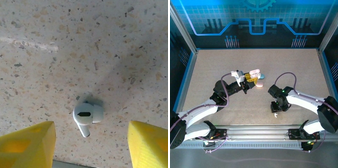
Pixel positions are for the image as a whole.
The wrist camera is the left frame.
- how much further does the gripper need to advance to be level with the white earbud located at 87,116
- 2.0 cm
